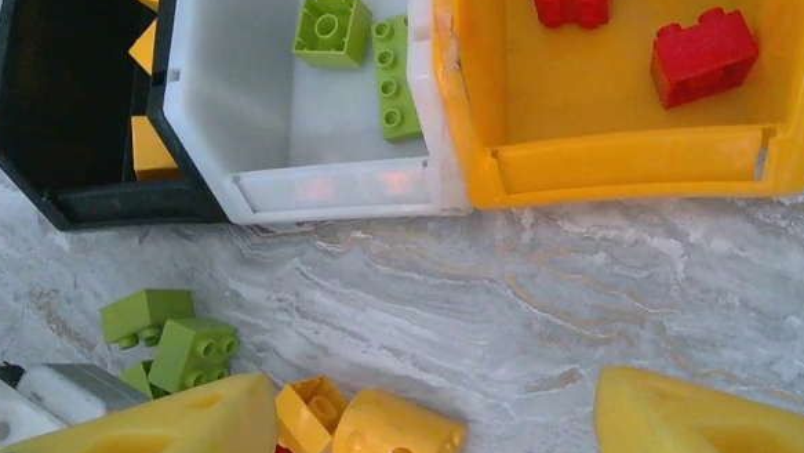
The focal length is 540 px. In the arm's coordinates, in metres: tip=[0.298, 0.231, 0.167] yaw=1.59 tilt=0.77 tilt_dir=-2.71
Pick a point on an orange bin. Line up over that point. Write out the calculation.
Orange bin: pixel (607, 156)
Spot straight below the gripper: (563, 356)
Gap right in the picture ≈ 0.028 m
Gap up in the picture ≈ 0.070 m
Picture right, in the arm's axes = (cos(yaw), sin(yaw)) = (cos(1.59), sin(1.59)) = (-0.019, 1.000)
Picture up, in the arm's axes = (-sin(yaw), cos(yaw)) = (-1.000, -0.019)
Move = gap right × picture right + gap up × picture up = 0.028 × (-0.019, 1.000) + 0.070 × (-1.000, -0.019) = (-0.071, 0.027) m
Target = tip + move = (0.298, 0.231) + (-0.071, 0.027) = (0.227, 0.258) m
Length of the move = √((-0.071)² + 0.027²) = 0.076 m
Lined up before the move (within 0.02 m)? 0.076 ≥ 0.02, so no
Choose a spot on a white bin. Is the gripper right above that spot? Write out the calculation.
White bin: pixel (250, 42)
Spot straight below the gripper: (563, 356)
Gap right in the picture ≈ -0.133 m
Gap up in the picture ≈ 0.153 m
Picture right, in the arm's axes = (cos(yaw), sin(yaw)) = (cos(1.59), sin(1.59)) = (-0.019, 1.000)
Picture up, in the arm's axes = (-sin(yaw), cos(yaw)) = (-1.000, -0.019)
Move = gap right × picture right + gap up × picture up = -0.133 × (-0.019, 1.000) + 0.153 × (-1.000, -0.019) = (-0.150, -0.136) m
Target = tip + move = (0.298, 0.231) + (-0.150, -0.136) = (0.148, 0.095) m
Length of the move = √((-0.150)² + (-0.136)²) = 0.202 m
Lined up (within 0.02 m)? 0.202 ≥ 0.02, so no
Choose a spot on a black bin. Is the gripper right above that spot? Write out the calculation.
Black bin: pixel (69, 68)
Spot straight below the gripper: (563, 356)
Gap right in the picture ≈ -0.254 m
Gap up in the picture ≈ 0.160 m
Picture right, in the arm's axes = (cos(yaw), sin(yaw)) = (cos(1.59), sin(1.59)) = (-0.019, 1.000)
Picture up, in the arm's axes = (-sin(yaw), cos(yaw)) = (-1.000, -0.019)
Move = gap right × picture right + gap up × picture up = -0.254 × (-0.019, 1.000) + 0.160 × (-1.000, -0.019) = (-0.155, -0.257) m
Target = tip + move = (0.298, 0.231) + (-0.155, -0.257) = (0.143, -0.026) m
Length of the move = √((-0.155)² + (-0.257)²) = 0.300 m
Lined up (within 0.02 m)? 0.300 ≥ 0.02, so no
